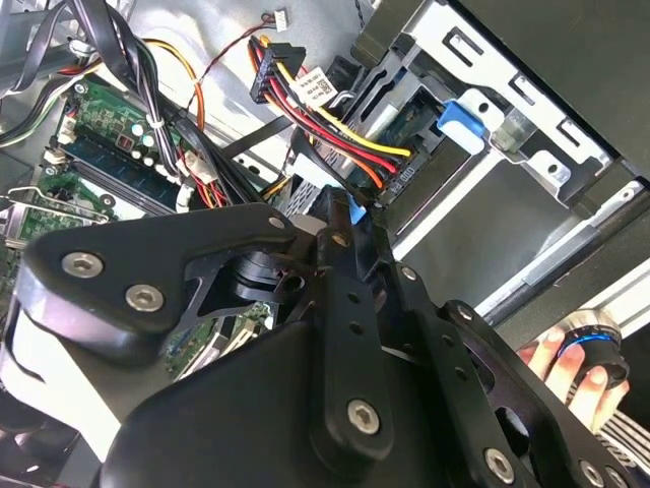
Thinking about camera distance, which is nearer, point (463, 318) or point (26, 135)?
point (463, 318)

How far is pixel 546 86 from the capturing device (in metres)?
0.119

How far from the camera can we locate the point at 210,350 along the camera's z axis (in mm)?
302

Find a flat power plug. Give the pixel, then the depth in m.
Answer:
(392, 174), 0.152 m

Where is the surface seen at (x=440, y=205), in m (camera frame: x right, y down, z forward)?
(0.046, -0.014, 0.157)

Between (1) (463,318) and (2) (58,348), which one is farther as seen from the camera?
(1) (463,318)

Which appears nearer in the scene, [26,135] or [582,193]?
[582,193]

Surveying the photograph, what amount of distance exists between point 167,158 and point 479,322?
19.7 cm

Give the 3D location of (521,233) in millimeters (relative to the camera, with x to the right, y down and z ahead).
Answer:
(90, -4, 183)

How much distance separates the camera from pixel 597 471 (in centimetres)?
8.0

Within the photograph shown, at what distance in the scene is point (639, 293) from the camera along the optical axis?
0.375 metres

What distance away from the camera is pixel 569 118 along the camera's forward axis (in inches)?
4.83

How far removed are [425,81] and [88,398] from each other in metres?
0.135

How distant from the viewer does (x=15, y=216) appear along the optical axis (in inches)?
11.53

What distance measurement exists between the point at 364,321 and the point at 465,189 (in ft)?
0.292

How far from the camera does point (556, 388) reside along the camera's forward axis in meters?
0.363

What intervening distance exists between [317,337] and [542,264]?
115 mm

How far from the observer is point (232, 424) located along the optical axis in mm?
60
